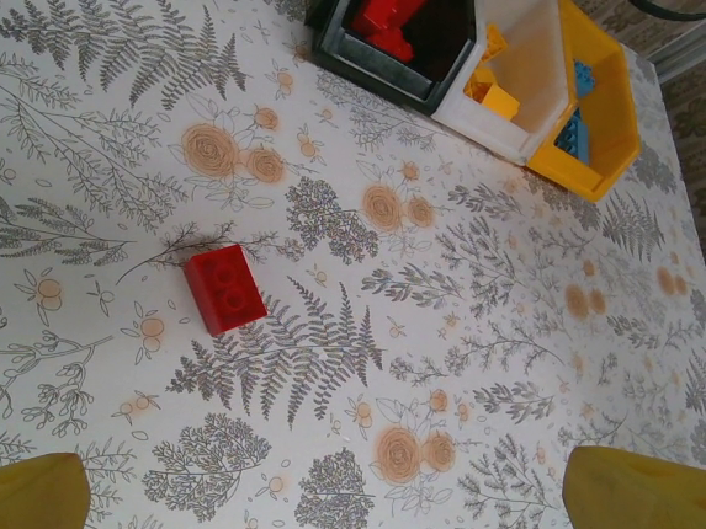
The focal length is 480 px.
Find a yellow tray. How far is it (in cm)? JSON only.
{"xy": [620, 123], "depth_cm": 51.7}
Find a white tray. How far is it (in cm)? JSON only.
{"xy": [534, 62], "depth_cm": 47.8}
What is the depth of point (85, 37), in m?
0.303
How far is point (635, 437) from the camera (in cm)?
50.3
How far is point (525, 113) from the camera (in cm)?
47.2
